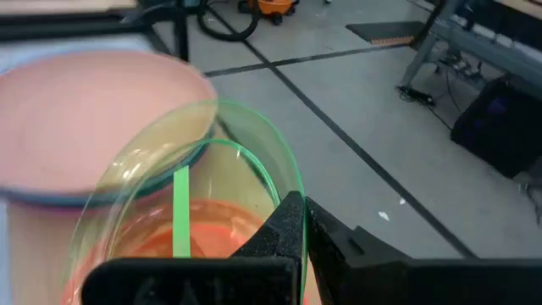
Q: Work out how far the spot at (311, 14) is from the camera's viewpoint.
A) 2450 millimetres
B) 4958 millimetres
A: A)
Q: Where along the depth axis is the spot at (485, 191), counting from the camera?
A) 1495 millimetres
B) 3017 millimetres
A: A)
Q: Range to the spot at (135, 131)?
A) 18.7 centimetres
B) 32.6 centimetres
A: A)
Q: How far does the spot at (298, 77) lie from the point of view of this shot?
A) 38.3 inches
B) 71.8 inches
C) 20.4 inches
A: B)
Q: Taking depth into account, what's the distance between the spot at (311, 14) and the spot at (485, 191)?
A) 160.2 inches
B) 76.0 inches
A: B)
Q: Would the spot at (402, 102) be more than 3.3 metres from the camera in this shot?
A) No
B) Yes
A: A)
